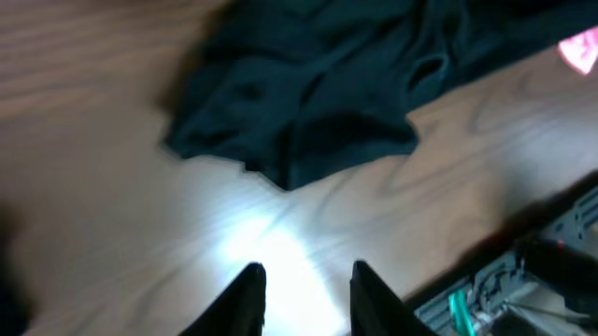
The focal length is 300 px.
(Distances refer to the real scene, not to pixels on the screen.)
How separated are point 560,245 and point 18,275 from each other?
0.603 meters

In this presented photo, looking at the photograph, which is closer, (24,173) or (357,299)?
(357,299)

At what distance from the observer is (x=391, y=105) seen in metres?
0.341

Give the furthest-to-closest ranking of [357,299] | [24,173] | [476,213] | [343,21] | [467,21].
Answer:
[476,213], [467,21], [343,21], [24,173], [357,299]

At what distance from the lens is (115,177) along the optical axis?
0.275 meters

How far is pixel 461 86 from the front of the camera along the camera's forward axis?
0.369m

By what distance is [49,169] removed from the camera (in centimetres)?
25.9

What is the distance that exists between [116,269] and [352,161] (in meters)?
0.256

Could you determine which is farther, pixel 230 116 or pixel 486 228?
pixel 486 228

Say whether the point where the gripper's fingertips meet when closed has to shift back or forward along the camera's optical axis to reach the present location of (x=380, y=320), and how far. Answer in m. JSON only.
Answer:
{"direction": "back", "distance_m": 0.035}

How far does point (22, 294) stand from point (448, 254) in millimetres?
472

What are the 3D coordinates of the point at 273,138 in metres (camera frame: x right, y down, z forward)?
(-0.028, -0.030, 0.308)

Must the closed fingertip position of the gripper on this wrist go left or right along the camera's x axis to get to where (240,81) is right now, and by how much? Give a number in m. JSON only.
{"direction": "left", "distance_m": 0.054}

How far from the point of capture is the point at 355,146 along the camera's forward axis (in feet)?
1.036

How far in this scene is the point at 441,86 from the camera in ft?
1.160

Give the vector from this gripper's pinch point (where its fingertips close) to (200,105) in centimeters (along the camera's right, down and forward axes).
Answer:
(-8.9, -9.0, 17.4)

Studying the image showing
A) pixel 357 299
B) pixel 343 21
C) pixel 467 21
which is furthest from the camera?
pixel 467 21

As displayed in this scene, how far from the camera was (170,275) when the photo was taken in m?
0.305

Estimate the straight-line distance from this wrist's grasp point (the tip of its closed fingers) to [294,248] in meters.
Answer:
0.252

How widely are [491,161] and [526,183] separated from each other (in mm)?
81

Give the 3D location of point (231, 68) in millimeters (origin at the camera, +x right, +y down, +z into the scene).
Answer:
(-62, -88, 268)

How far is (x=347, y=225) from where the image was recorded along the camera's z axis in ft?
1.167

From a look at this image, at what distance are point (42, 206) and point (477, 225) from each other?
0.498 m

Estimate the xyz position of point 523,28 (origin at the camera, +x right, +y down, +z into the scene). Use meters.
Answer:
(0.256, -0.161, 0.346)

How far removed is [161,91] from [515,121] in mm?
436

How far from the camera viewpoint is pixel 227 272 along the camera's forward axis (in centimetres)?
32.2
